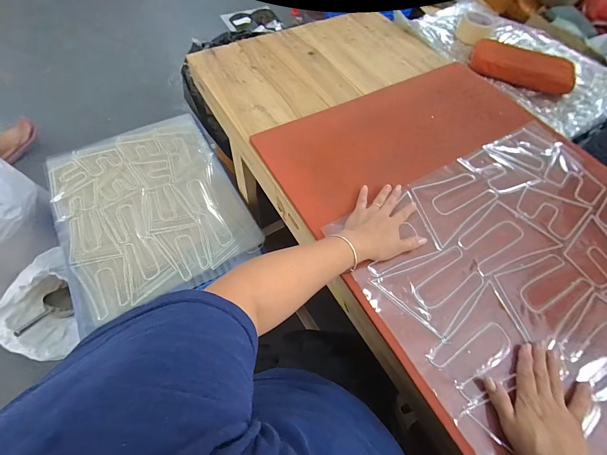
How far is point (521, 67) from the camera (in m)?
0.75
